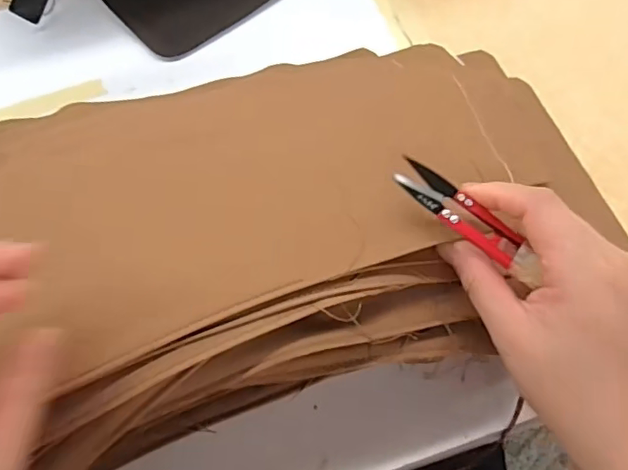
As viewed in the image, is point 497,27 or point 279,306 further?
point 497,27

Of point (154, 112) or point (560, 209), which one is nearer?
point (560, 209)

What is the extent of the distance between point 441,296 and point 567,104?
234 millimetres

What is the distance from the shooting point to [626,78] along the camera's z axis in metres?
0.446

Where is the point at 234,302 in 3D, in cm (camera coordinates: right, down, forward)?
(-4.0, 3.4, 27.3)

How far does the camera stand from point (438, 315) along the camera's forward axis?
0.295 meters

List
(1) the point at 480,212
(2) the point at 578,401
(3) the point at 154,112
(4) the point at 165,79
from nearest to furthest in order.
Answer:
(2) the point at 578,401 → (1) the point at 480,212 → (3) the point at 154,112 → (4) the point at 165,79

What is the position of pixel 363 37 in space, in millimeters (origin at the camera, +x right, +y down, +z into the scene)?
(42, -169, 465)

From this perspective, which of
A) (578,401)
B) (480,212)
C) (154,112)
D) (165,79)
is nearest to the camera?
(578,401)

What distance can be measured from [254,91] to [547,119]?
228mm

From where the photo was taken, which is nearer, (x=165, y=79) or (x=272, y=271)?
(x=272, y=271)

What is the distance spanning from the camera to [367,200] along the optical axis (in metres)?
0.303

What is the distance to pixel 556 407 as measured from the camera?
0.257 m

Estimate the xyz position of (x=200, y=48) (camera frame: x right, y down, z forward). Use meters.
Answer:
(-0.097, -0.159, 0.462)

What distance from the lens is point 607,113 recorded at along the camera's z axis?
0.432m

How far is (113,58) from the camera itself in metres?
0.461

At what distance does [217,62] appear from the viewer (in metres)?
0.448

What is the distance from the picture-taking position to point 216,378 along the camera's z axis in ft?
0.915

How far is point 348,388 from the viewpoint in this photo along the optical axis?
0.344 metres

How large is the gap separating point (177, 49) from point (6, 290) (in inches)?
11.65

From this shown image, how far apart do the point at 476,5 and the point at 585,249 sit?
31.6 cm

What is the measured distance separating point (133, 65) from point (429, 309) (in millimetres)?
326
